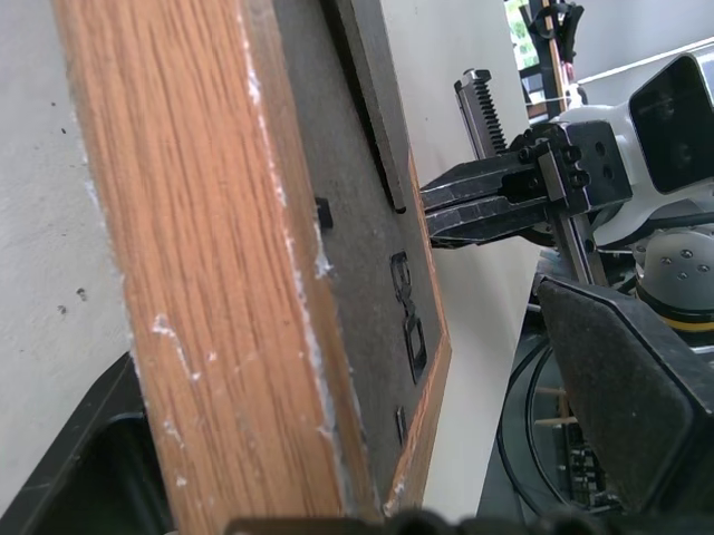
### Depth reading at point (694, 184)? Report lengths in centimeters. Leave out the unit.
16.1

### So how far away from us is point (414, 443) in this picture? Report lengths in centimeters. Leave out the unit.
7.6

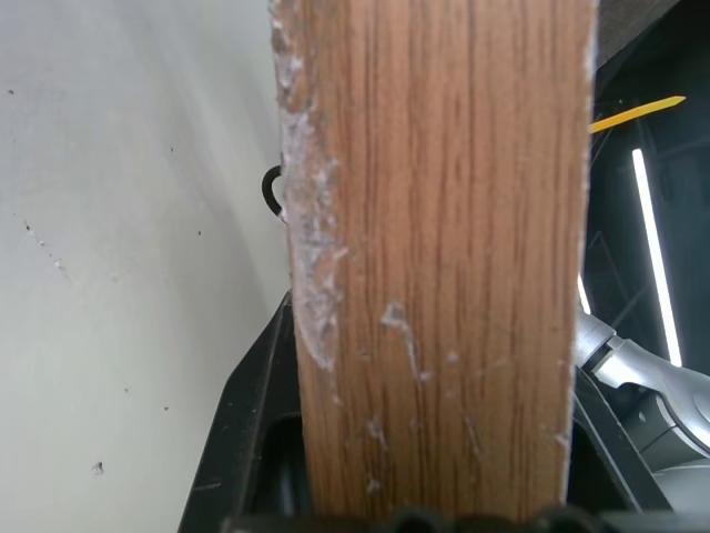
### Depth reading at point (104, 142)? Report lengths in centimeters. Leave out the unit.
17.0

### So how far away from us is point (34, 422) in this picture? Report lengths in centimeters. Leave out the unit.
12.2

